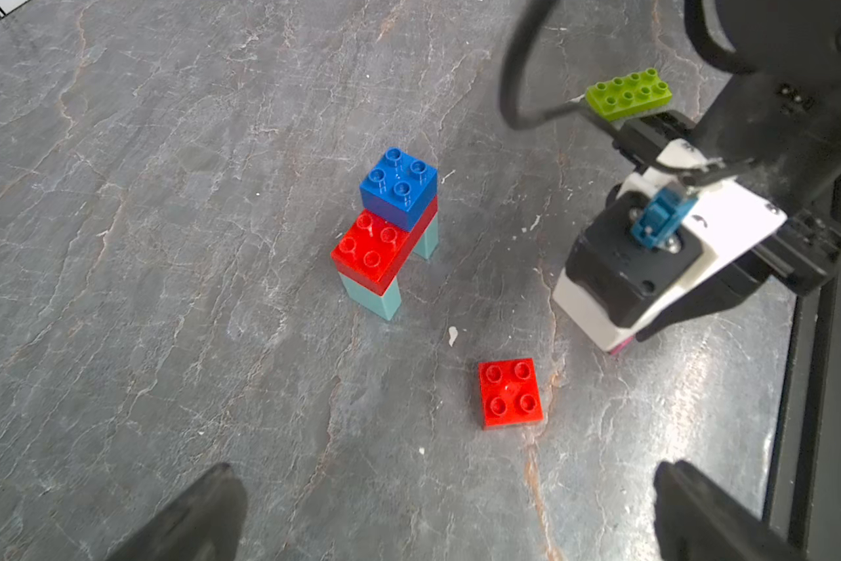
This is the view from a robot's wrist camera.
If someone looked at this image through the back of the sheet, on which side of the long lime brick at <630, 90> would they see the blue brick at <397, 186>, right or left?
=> Right
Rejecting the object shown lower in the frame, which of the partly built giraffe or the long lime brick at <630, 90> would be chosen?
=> The long lime brick
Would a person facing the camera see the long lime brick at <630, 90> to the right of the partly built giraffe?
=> No
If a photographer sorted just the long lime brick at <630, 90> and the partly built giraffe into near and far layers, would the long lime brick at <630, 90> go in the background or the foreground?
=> The background
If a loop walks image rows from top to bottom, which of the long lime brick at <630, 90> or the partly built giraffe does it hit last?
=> The partly built giraffe
